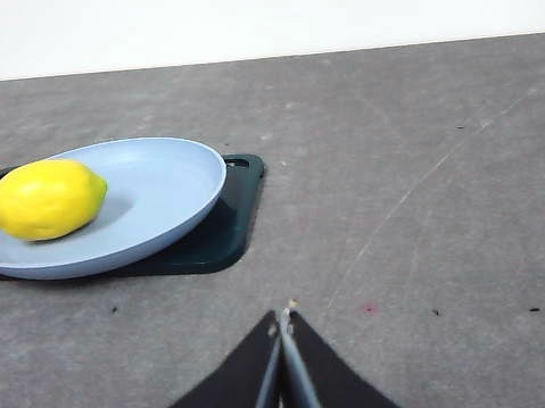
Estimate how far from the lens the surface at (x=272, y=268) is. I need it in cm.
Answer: 34
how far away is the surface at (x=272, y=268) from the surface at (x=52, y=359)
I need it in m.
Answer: 0.14
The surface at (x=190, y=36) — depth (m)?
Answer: 0.76
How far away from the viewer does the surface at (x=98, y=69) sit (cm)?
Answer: 81
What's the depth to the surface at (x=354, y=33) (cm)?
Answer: 74
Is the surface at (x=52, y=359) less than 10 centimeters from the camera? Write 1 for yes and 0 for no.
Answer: 0
